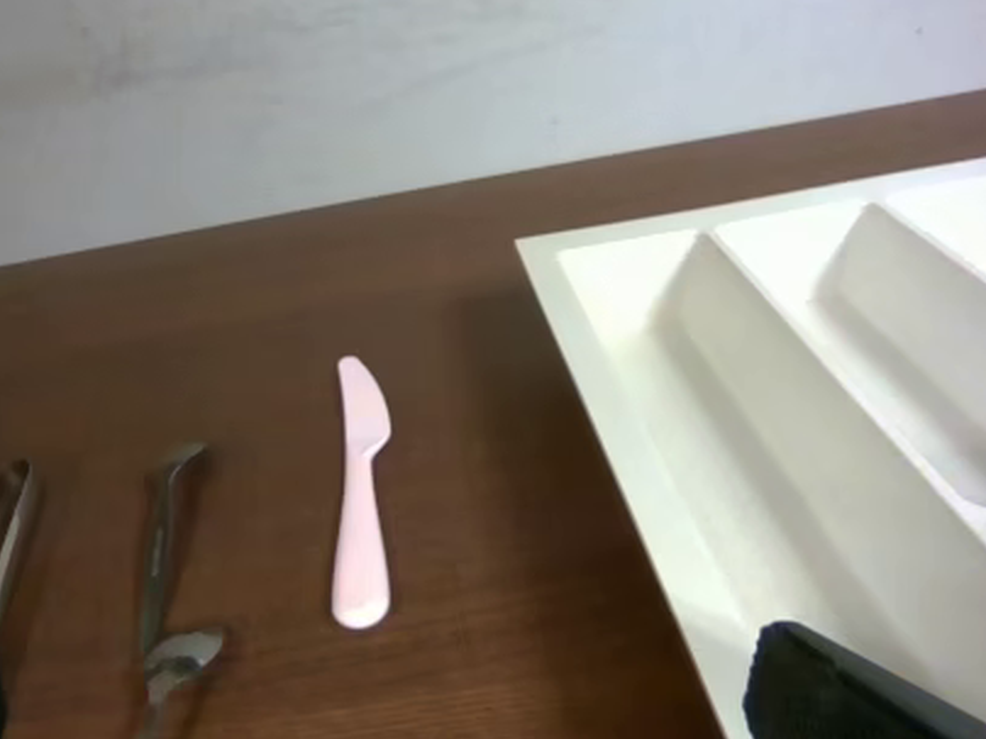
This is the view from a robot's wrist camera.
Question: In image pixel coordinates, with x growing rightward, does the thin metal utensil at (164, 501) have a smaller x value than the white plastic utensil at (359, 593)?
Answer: yes

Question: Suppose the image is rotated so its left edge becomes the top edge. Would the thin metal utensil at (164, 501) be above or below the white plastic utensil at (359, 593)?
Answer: above

